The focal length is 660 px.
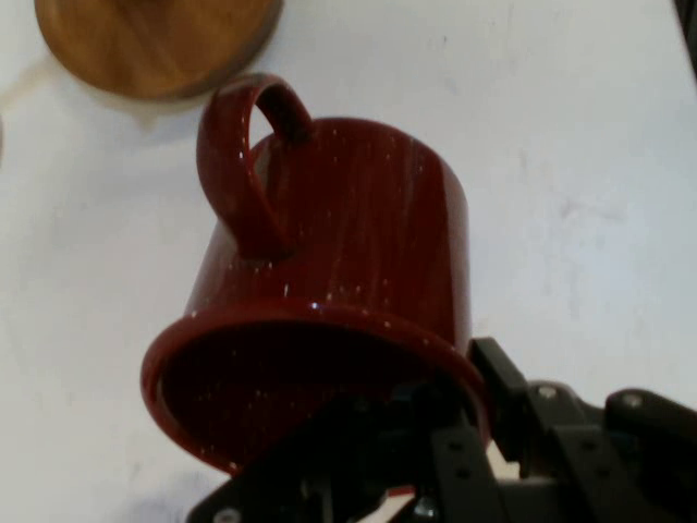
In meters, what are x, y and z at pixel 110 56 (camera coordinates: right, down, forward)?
(-0.127, -0.110, 0.355)

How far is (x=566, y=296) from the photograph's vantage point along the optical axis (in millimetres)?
308

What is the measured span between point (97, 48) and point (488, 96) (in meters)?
0.209

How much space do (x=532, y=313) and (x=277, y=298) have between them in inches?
8.03

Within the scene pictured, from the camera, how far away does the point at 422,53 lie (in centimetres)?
33.9

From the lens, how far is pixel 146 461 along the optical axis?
1.126ft

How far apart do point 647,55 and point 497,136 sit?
0.078m

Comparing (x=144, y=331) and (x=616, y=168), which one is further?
(x=144, y=331)

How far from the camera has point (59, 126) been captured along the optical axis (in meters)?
0.379

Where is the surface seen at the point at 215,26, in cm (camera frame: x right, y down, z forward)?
(-7.0, -12.2, 34.5)

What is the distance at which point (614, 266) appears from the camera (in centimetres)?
30.5

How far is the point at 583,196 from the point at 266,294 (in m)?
0.221

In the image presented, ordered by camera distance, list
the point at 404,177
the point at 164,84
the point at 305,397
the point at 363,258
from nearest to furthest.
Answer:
1. the point at 363,258
2. the point at 404,177
3. the point at 305,397
4. the point at 164,84

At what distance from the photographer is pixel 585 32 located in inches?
12.67

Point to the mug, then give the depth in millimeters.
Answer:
[327, 316], 131 millimeters

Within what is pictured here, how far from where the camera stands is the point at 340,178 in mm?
164

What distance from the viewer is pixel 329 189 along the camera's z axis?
16.1cm

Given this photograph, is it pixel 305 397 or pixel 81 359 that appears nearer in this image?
pixel 305 397
